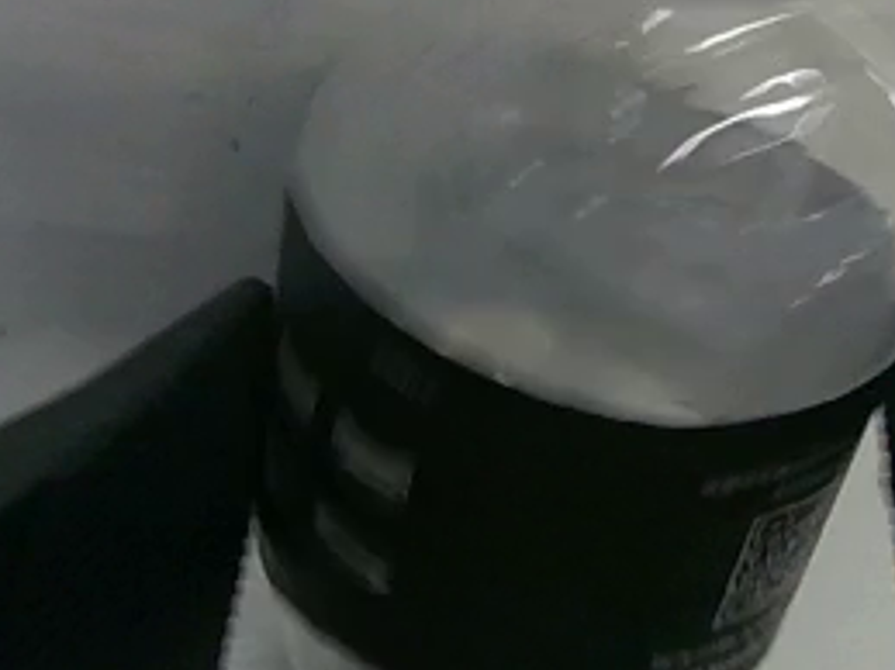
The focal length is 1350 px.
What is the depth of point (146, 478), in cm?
10.0
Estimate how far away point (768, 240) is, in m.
0.115
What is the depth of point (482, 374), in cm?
11.0
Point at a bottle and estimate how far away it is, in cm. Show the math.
Location: (627, 181)
Edges: (280, 288), (843, 466)
Size in pixels = sqrt((843 - 280)^2 + (466 - 288)^2) = 590 px
Physical size ≈ 5.3 cm
Depth = focal length * physical size / size in pixels = 1350 * 5.3 / 590 = 12.1 cm
